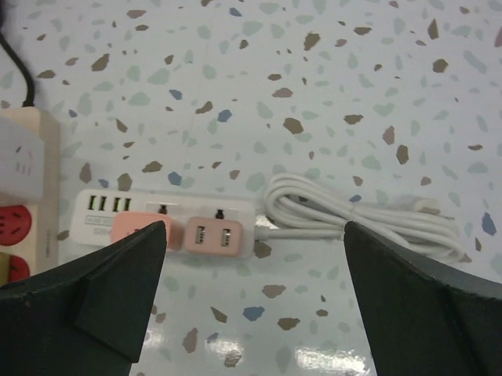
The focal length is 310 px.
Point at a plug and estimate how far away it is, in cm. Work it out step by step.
Pixel: (215, 236)
Endpoints: (185, 234), (241, 239)
Apparent span = sqrt((241 - 185)^2 + (239 - 234)^2) = 56 px
True span: about 4.1 cm
Depth = focal length * true span / apparent span = 310 * 4.1 / 56 = 22.7 cm
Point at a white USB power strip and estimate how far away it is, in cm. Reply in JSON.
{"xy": [96, 205], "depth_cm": 26.9}
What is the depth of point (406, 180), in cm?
30.0
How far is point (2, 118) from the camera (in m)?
0.229
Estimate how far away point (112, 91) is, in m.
0.322
